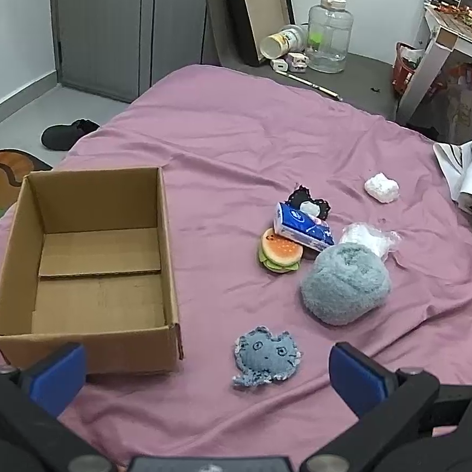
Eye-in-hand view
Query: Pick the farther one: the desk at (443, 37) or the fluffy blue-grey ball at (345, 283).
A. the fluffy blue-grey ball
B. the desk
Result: B. the desk
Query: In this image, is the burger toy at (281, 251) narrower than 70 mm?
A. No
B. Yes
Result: B. Yes
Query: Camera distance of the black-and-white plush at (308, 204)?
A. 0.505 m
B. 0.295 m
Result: A. 0.505 m
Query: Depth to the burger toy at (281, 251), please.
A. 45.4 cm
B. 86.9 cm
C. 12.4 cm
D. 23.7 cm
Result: A. 45.4 cm
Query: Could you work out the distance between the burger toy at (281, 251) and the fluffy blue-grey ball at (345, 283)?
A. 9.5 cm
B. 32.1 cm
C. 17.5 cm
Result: A. 9.5 cm
